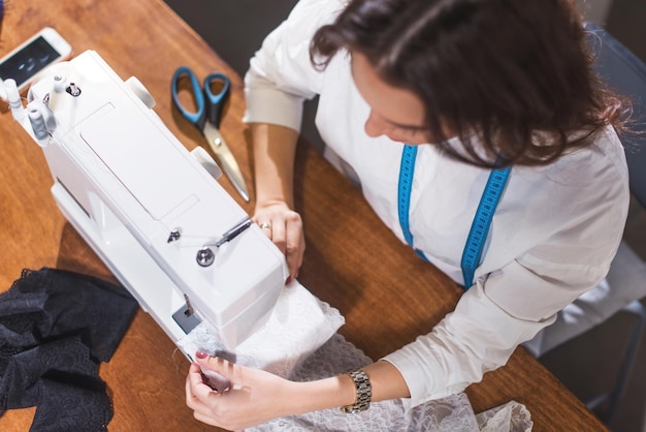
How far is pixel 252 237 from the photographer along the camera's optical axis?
0.95m

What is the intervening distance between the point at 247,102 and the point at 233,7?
1258 millimetres

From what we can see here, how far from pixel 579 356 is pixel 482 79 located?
1817mm

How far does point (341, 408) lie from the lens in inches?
48.1

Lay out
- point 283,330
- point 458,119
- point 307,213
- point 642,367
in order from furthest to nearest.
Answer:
point 642,367, point 307,213, point 283,330, point 458,119

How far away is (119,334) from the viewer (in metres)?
1.26

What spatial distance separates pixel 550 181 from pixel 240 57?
1.60m

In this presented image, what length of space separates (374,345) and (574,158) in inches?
18.8

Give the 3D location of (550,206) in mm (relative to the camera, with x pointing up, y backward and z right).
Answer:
(15, -1113, 348)

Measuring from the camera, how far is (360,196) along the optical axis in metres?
1.41

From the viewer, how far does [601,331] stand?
2.45 meters

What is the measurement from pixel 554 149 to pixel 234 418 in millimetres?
612

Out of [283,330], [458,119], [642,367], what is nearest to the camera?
[458,119]

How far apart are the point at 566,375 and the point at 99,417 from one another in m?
1.67

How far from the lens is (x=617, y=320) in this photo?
96.9 inches

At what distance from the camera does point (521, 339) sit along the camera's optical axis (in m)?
1.24

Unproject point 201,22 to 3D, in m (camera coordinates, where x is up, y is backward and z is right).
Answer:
(0.67, -2.53, -0.42)

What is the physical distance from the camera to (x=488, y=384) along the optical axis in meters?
1.28

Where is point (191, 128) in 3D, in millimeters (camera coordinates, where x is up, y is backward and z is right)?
(170, -1419, -256)

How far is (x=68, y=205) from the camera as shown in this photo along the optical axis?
49.4 inches

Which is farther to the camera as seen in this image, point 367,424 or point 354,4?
point 367,424

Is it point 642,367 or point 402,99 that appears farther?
point 642,367
